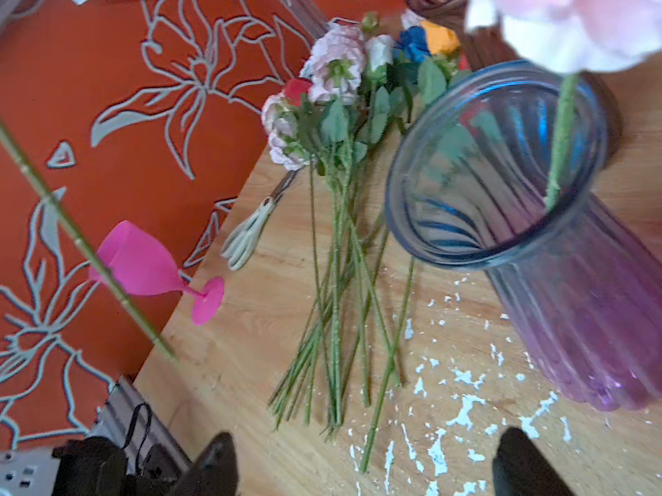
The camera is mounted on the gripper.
Is the vase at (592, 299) closest to the right or left edge of the photo?
Answer:
right
Hit the vase from its right side, as seen in the image: would it move toward the picture's middle?
Answer:
yes
